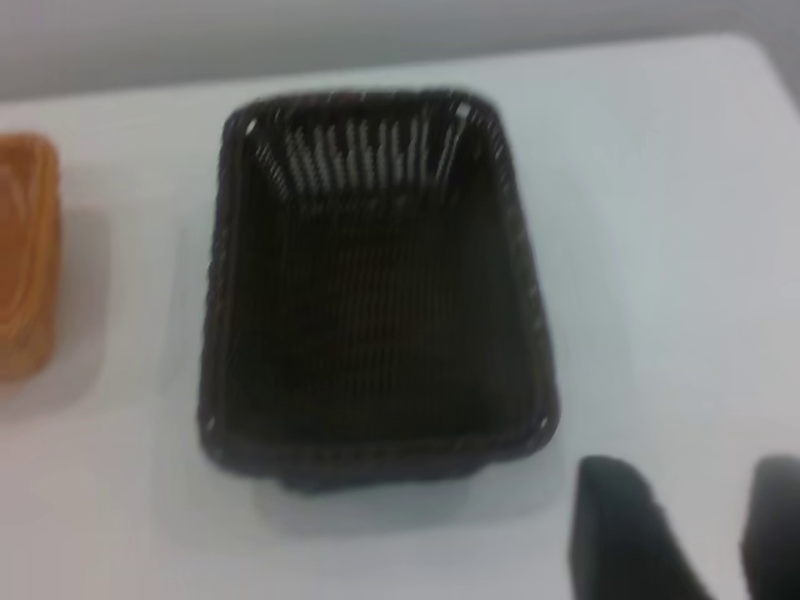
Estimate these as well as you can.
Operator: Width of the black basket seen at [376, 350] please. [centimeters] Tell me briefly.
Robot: Side to side, the width of the black basket seen at [376, 350] is about 19.8 cm.
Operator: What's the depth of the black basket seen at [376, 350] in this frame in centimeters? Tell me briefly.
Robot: The camera sees the black basket seen at [376, 350] at a depth of 53.1 cm.
